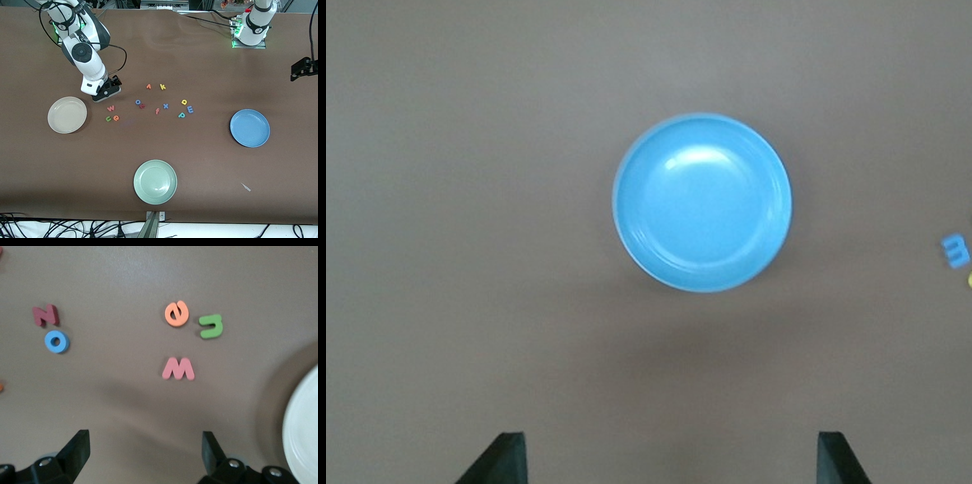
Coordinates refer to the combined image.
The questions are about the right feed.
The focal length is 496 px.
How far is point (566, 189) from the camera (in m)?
0.568
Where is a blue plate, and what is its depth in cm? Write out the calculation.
Position in the image: (702, 202)
Edge pixels: (662, 122), (742, 283)
Span in pixels = √((742 − 662)² + (283 − 122)²) = 180 px
Actual span ≈ 20.1 cm
Distance from the camera = focal length × actual span / span in pixels = 496 × 20.1 / 180 = 55.4 cm
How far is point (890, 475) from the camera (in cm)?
64.6
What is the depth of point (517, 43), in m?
0.537
